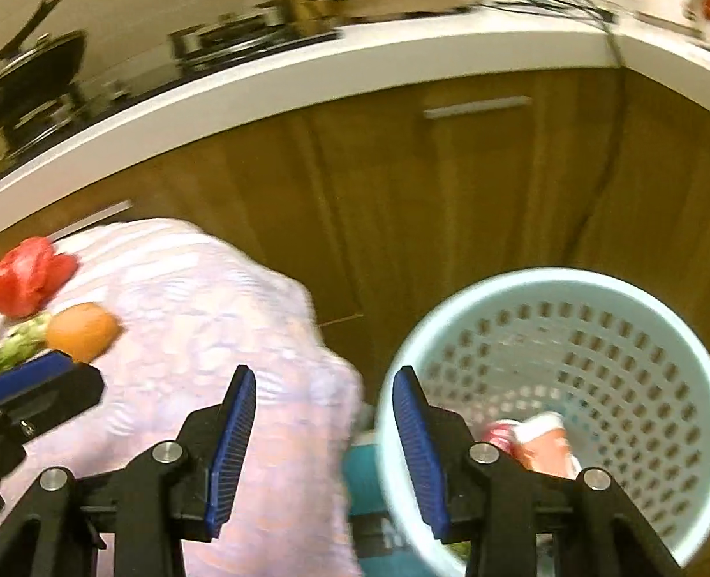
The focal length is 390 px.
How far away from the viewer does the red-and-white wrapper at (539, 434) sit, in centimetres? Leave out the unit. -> 34.9
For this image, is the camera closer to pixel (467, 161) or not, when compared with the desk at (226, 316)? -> no
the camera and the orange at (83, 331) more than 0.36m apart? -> no
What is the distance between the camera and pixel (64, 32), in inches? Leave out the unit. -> 23.8
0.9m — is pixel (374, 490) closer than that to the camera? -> yes
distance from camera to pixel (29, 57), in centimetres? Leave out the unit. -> 38.1
